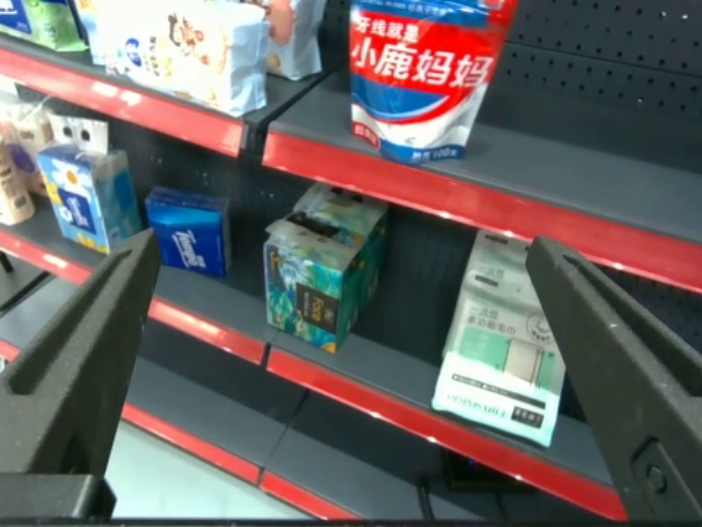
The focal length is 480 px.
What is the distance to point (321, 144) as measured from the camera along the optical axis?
52.3 centimetres

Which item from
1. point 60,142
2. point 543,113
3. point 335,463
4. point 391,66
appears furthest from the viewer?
point 335,463

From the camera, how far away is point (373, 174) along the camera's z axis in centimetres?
51.3

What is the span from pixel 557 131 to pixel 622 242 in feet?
0.633

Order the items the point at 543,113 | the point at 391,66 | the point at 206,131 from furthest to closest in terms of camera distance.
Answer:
the point at 543,113
the point at 206,131
the point at 391,66

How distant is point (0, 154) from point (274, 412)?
0.749 meters

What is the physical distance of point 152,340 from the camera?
116.0 centimetres

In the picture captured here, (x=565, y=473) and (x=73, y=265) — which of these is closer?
(x=565, y=473)

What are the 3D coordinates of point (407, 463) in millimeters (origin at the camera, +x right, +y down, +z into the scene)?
(118, 427, 1036)

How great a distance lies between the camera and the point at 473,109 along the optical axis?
0.486 meters

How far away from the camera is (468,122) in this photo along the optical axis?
0.496m

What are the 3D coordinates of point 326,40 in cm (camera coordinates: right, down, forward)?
(-3.9, -35.0, 75.9)

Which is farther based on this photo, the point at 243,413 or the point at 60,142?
the point at 243,413

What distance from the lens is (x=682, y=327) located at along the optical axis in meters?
0.837

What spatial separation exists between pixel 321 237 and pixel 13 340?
874 millimetres

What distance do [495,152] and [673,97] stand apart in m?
0.292

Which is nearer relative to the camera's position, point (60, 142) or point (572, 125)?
point (572, 125)

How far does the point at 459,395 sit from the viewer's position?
2.373 ft

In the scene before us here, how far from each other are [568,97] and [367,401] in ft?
1.704

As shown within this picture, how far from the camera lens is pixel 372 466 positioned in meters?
1.016

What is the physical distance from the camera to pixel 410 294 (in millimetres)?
908

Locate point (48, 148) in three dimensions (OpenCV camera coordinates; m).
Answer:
(-0.519, -0.198, 0.788)

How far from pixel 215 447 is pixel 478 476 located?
1.819 ft
